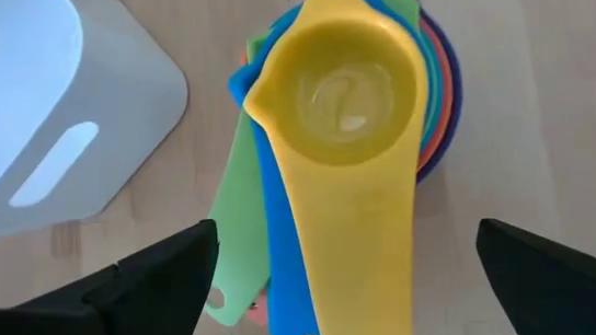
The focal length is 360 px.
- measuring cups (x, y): (346, 94)
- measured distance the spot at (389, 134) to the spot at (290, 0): 5.0 inches.
